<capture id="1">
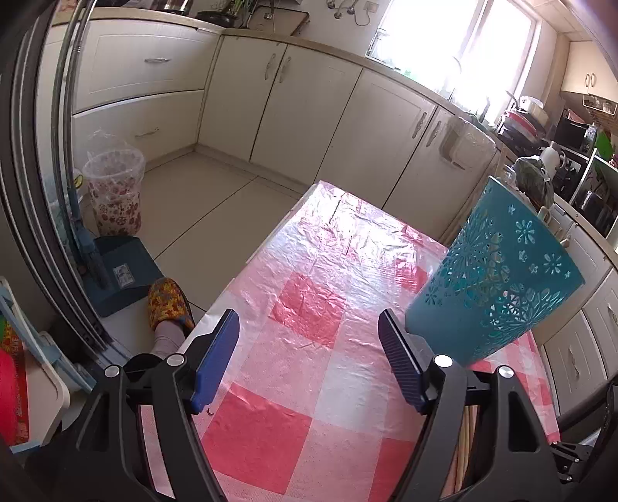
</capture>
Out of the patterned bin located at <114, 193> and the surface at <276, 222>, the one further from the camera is the surface at <276, 222>.
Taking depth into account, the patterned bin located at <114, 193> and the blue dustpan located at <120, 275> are 23 cm apart.
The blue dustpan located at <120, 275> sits 53 cm from the camera.
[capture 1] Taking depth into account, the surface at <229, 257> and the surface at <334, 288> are 63 cm apart.
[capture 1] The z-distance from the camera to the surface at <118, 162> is 57 cm.
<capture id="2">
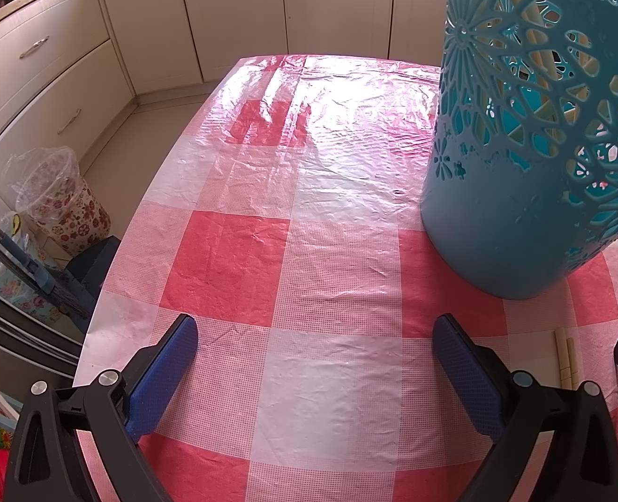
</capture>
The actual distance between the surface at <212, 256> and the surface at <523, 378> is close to 13 cm.
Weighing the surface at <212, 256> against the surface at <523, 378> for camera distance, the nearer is the surface at <523, 378>.
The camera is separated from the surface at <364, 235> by 14 cm.
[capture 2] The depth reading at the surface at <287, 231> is 14 cm.
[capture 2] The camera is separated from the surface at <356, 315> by 12 cm.
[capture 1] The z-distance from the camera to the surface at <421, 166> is 96 cm.
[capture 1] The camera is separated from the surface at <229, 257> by 77 cm.
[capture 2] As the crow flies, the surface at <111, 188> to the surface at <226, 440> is 99 cm.
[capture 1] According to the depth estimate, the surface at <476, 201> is 90 cm from the camera.
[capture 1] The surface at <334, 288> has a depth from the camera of 21 cm.
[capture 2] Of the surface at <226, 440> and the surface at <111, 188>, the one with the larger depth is the surface at <111, 188>.
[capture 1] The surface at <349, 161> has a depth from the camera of 105 cm.
